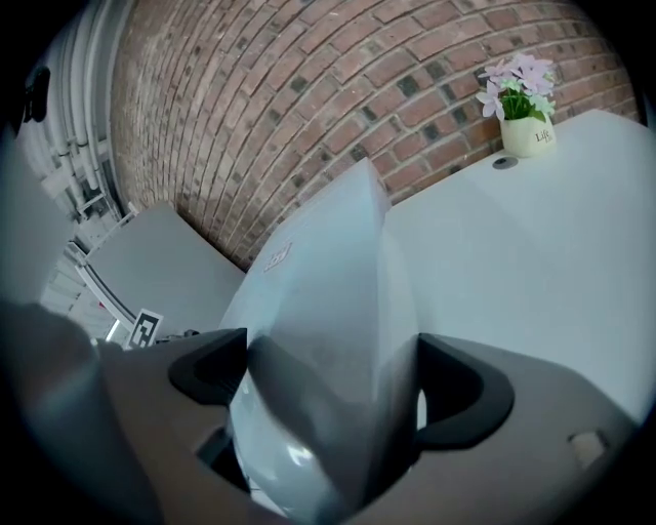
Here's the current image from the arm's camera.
Operator: please estimate depth for the spot at pixel (x=402, y=163)
(in centimetres)
Robot: 32.7 centimeters
Operator: please estimate depth for the spot at pixel (x=213, y=151)
(in centimetres)
Robot: 39.8 centimeters
Operator: please estimate depth for the spot at pixel (x=264, y=233)
(in centimetres)
Robot: 61.9 centimeters
Operator: please estimate depth for the spot at pixel (x=288, y=146)
(in centimetres)
Robot: 36.1 centimeters
